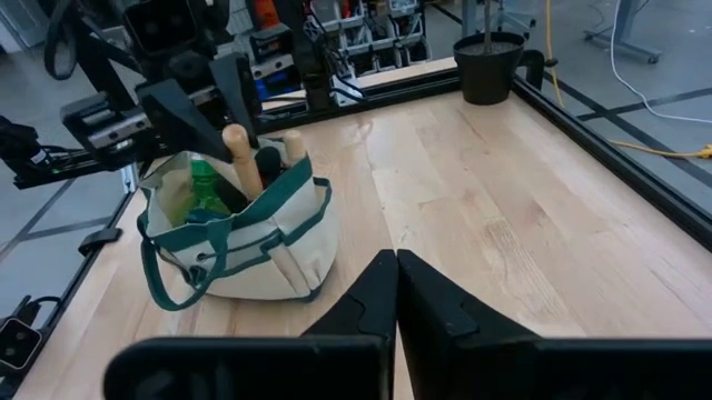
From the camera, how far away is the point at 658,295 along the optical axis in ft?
1.07

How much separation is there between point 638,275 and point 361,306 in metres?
0.39

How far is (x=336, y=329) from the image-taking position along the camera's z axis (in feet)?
0.20

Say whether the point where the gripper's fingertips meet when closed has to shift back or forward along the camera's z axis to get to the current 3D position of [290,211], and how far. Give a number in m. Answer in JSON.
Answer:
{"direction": "forward", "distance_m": 0.211}

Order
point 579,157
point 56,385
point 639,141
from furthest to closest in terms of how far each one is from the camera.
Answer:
1. point 639,141
2. point 579,157
3. point 56,385

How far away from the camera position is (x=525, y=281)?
0.36 meters

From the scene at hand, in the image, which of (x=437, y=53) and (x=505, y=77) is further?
(x=437, y=53)

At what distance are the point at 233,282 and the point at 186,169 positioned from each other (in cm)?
13.0

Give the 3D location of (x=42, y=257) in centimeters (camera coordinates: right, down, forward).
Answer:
(-180.6, 30.2, 203.8)

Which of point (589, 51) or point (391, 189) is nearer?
point (391, 189)

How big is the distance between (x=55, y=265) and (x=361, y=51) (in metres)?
2.17

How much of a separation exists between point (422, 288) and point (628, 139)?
7.639ft

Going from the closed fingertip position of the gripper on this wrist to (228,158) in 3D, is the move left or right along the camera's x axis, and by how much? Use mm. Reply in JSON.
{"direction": "left", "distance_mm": 100}

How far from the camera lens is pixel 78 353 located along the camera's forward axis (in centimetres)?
39.7

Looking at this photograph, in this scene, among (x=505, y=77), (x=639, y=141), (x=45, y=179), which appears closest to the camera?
(x=505, y=77)

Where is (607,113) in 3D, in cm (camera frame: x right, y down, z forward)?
(147.6, -53.6, 210.7)

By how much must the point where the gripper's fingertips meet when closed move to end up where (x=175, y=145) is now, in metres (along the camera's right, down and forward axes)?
(-0.152, -0.064, 0.167)

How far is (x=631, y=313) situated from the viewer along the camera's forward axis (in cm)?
31.9

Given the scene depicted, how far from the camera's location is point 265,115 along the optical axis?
0.74 meters

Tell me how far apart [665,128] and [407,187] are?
6.988 feet

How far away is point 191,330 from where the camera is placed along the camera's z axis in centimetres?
39.3

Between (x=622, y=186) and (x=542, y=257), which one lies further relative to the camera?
(x=622, y=186)

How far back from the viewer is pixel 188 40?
0.28 metres

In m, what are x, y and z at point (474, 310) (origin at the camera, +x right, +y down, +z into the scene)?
(0.021, 0.020, 0.066)

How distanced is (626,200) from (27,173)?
1031 mm

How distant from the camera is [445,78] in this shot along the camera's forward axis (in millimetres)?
740

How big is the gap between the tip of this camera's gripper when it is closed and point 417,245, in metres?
0.33
